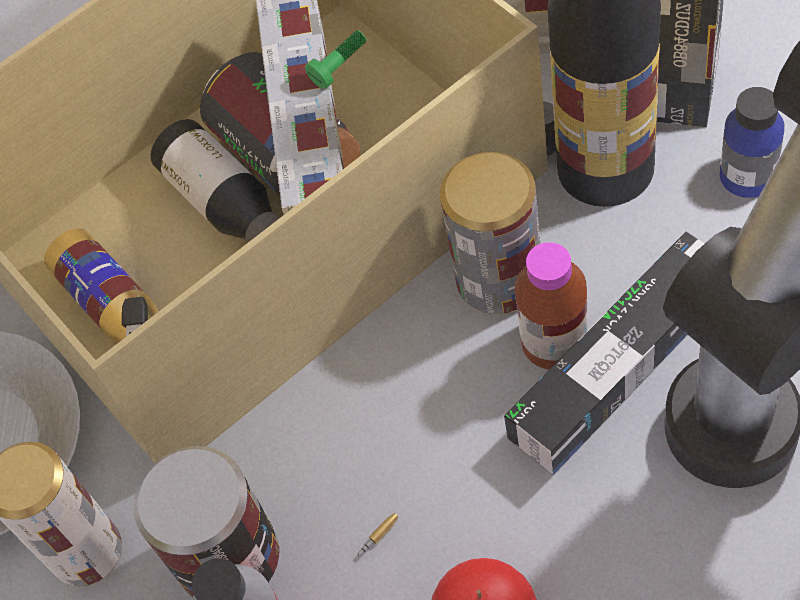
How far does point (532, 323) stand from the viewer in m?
0.99

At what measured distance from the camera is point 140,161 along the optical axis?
118.1 cm

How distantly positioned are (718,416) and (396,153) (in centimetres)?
27.6

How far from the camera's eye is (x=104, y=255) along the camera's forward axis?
1094mm

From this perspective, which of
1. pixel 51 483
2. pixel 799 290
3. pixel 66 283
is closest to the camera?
pixel 799 290

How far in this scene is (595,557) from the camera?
3.154 ft

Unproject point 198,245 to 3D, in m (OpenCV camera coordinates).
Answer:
(-0.160, -0.043, 1.130)

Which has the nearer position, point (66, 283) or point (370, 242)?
point (370, 242)

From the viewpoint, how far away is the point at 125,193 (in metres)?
1.17

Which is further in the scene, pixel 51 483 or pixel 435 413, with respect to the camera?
pixel 435 413

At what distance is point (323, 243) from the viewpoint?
3.196ft

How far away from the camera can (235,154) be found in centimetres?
117.2

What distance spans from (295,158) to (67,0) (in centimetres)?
39.0

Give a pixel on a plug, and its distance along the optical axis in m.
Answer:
(379, 532), 0.983 m

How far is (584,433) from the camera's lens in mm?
991

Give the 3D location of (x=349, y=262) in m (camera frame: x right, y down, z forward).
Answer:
(-0.036, -0.027, 1.013)

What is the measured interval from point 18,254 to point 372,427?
1.104ft

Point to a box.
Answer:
(298, 99)

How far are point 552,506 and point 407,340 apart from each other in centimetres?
17.1
